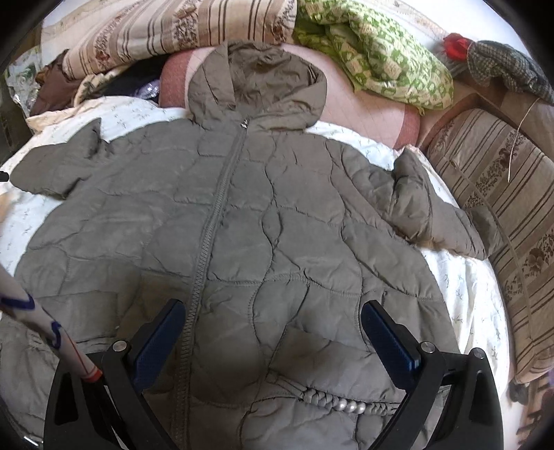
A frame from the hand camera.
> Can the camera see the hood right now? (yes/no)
yes
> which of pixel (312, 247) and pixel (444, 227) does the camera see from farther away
pixel (444, 227)
